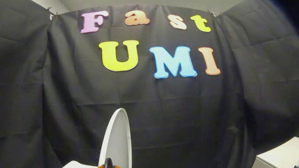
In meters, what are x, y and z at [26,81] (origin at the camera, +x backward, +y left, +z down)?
(-0.754, 0.876, -0.072)

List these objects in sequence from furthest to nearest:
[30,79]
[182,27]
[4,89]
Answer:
[182,27] → [30,79] → [4,89]

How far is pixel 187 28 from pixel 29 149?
5.709ft

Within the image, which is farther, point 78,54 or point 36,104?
point 78,54

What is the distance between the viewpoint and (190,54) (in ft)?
3.822

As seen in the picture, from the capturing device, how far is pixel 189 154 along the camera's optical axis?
100.2cm

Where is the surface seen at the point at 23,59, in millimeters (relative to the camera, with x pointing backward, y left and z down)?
(-751, 916, -282)

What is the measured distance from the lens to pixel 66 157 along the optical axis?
831 millimetres

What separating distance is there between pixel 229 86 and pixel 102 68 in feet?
3.629

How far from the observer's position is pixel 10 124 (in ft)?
1.690

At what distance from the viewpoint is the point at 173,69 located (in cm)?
110.2

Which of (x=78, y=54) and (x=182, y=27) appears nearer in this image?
(x=78, y=54)

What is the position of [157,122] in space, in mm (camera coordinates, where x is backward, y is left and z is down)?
(-1001, -65, 317)

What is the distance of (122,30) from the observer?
1.159 m

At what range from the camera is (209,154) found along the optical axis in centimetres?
104.1

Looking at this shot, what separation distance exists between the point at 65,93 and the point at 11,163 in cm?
72.7

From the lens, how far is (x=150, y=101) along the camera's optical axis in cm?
102.6

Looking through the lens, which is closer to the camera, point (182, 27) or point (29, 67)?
point (29, 67)

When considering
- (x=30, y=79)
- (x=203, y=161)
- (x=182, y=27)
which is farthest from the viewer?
(x=182, y=27)

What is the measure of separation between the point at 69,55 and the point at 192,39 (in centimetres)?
109.7

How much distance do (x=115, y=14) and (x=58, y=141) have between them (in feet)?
4.631

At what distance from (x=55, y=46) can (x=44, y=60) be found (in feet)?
0.606

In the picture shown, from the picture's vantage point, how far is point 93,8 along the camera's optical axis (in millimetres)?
1221
